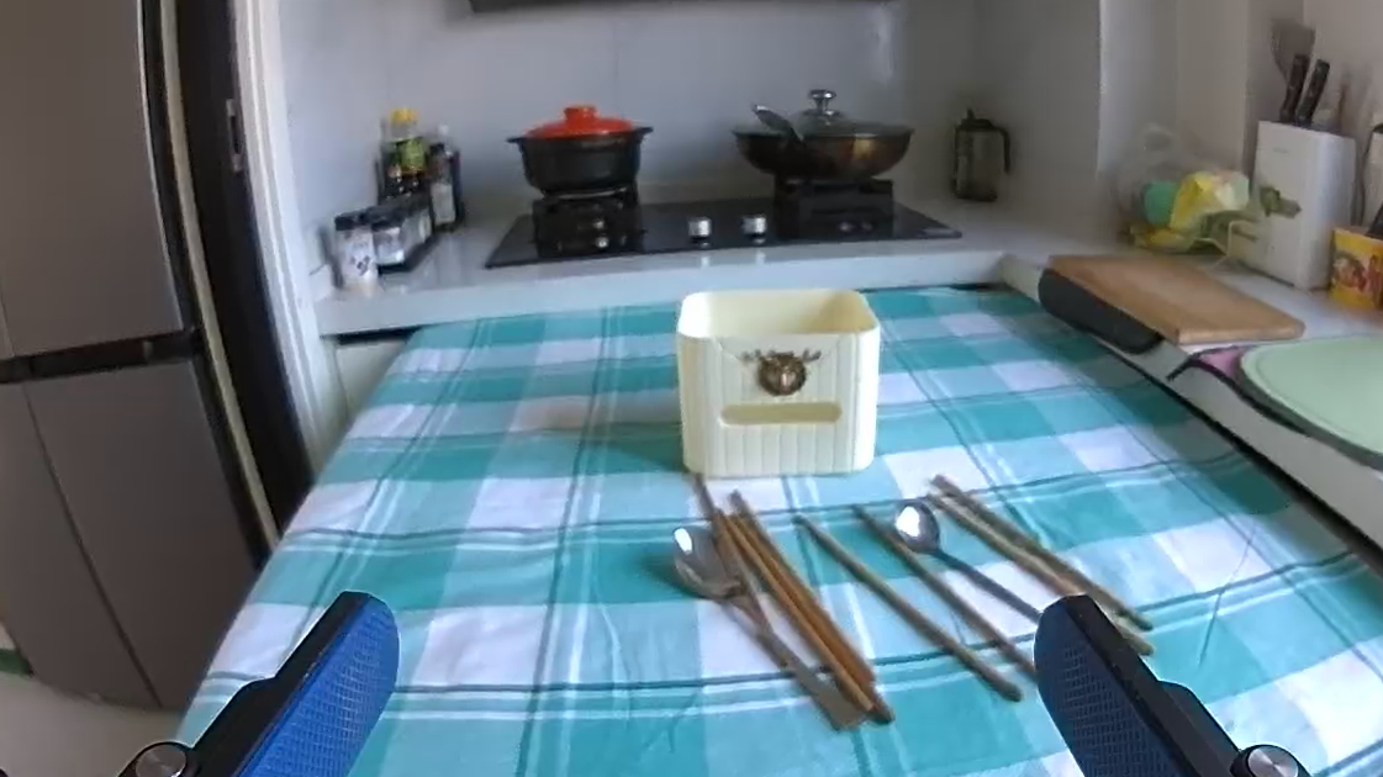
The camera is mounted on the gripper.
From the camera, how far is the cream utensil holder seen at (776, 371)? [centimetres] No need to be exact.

60 centimetres.

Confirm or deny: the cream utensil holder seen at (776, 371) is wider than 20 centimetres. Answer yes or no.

No.

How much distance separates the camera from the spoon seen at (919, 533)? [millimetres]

534 millimetres.

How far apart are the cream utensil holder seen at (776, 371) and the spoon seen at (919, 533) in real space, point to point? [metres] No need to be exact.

0.17 metres.

